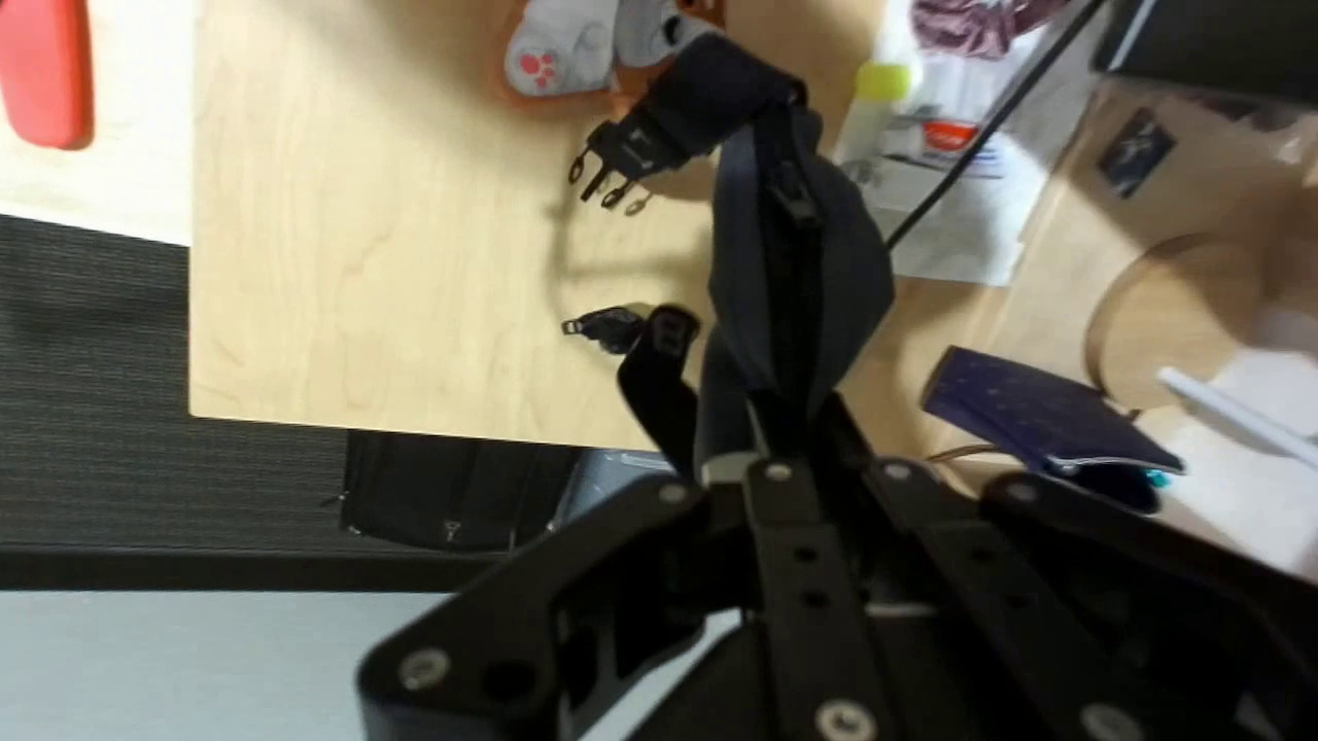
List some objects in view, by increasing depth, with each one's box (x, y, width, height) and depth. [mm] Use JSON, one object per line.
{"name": "red plastic object", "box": [0, 0, 93, 149], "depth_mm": 434}
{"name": "round wooden coaster", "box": [1085, 235, 178, 174], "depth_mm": 624}
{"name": "black bag", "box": [341, 431, 242, 122], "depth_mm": 1210}

